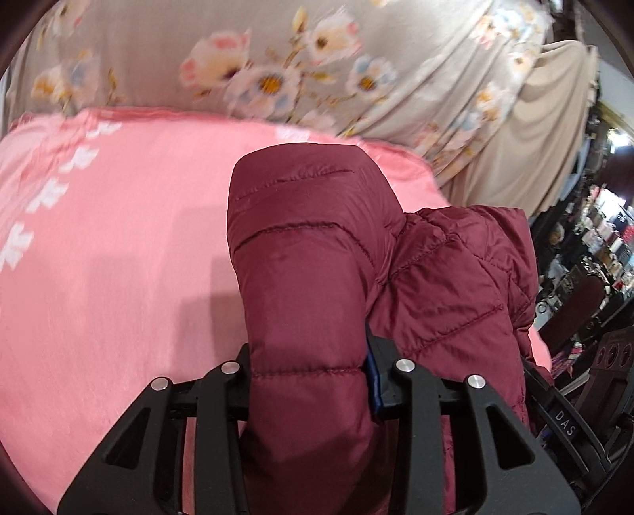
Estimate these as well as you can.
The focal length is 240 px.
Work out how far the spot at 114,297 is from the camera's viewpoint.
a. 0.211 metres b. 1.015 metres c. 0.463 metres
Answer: a
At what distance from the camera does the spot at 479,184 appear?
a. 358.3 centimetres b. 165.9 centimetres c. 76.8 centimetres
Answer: c
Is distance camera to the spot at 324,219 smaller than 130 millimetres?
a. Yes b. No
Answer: a
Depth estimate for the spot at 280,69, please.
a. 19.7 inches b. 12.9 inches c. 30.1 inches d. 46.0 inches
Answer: a
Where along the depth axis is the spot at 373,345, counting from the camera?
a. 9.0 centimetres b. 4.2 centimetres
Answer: a
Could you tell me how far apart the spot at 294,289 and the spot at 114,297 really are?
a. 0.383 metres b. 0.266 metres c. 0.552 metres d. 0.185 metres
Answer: b
